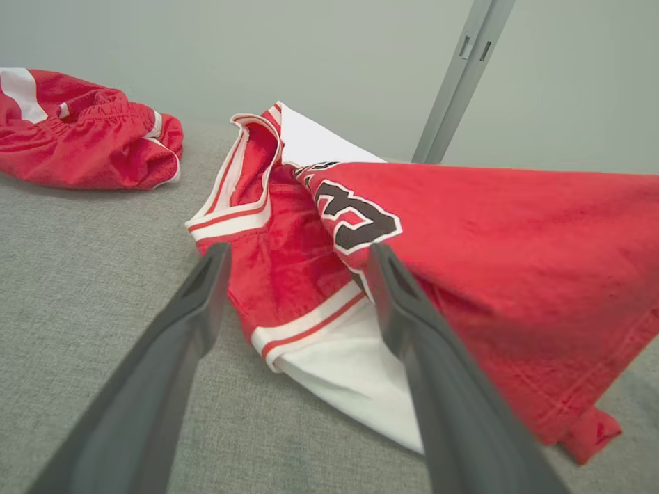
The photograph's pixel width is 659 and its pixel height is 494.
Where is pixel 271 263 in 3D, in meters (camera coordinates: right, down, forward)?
(-0.035, 0.010, 0.206)

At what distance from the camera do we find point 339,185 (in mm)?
217

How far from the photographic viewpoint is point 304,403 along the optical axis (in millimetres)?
176

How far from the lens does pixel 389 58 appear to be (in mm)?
657

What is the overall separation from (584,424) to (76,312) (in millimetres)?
277

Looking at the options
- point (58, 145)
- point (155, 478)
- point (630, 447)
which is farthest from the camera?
point (58, 145)

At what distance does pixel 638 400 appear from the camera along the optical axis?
0.225 metres

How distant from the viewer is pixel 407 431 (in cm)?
17.2

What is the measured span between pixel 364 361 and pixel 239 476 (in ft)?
0.255

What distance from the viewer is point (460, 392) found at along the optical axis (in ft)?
0.215

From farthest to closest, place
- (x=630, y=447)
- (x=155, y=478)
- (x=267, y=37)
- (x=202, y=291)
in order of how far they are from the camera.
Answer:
1. (x=267, y=37)
2. (x=630, y=447)
3. (x=202, y=291)
4. (x=155, y=478)

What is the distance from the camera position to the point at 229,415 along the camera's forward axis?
0.534ft

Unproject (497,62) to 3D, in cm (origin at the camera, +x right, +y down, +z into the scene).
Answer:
(32.5, -36.0, 67.7)

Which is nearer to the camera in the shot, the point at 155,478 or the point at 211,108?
the point at 155,478

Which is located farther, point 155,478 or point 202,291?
point 202,291

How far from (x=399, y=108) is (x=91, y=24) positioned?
0.643 metres

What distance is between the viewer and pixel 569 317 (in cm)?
15.2

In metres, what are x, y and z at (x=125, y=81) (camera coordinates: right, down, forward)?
(-0.433, -0.355, 0.662)

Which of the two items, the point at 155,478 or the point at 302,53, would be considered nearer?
the point at 155,478

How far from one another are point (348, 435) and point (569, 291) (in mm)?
118

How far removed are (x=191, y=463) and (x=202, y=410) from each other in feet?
0.073

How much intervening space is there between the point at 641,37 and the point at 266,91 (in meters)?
0.715

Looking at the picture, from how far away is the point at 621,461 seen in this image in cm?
19.4
